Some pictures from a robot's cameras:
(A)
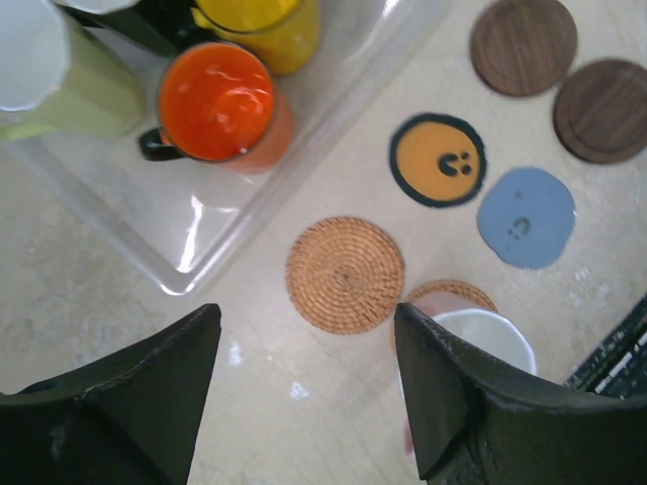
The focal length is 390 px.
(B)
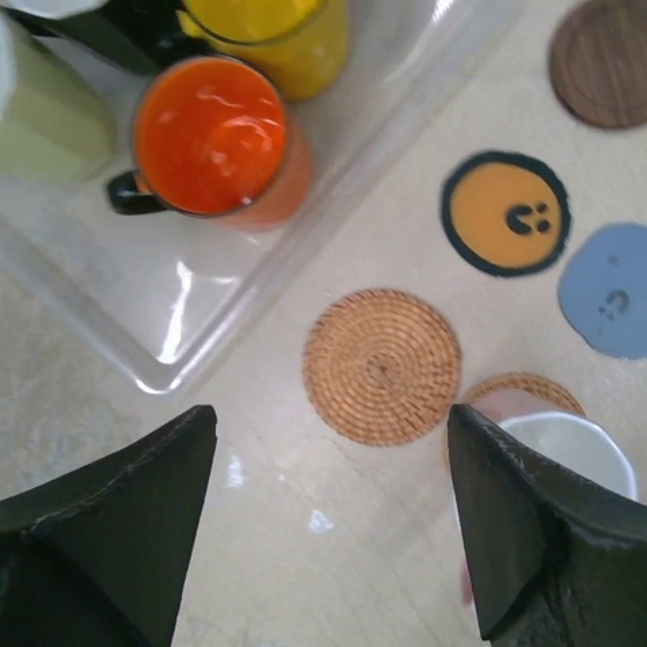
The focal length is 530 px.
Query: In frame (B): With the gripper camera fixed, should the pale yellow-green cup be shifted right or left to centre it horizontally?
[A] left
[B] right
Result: [B] right
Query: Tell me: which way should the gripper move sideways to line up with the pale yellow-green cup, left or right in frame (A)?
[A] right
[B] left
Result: [B] left
